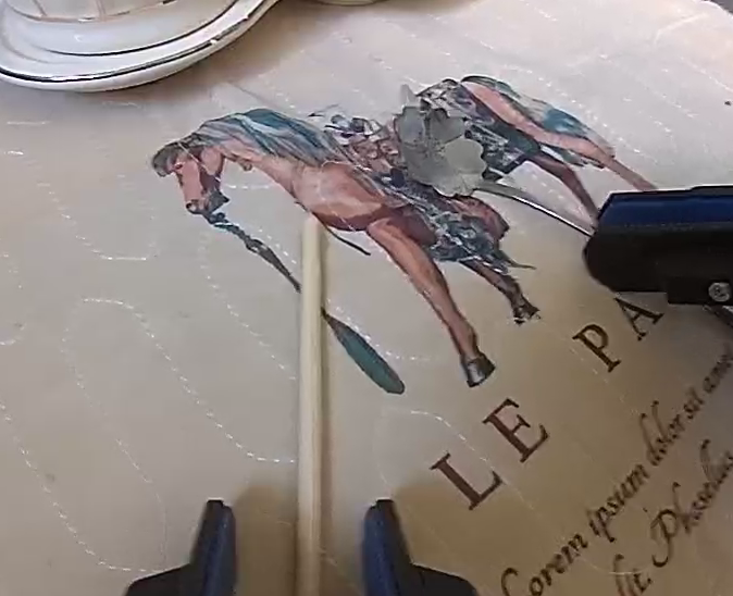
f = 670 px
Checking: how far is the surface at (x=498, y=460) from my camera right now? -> 13.6 cm
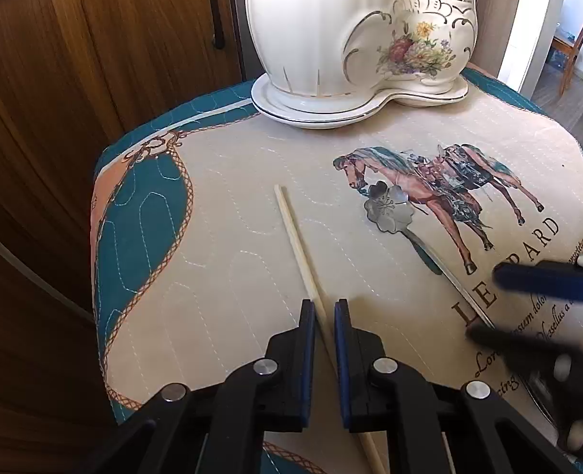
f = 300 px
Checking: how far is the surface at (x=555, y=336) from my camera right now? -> 10.2 cm
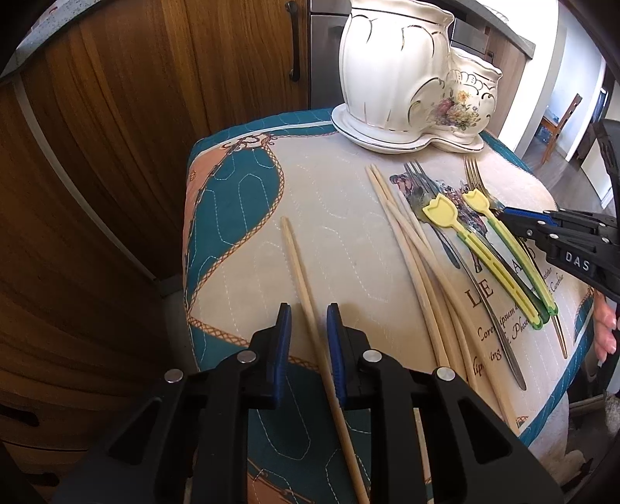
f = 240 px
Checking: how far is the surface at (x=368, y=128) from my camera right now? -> 18.2 cm
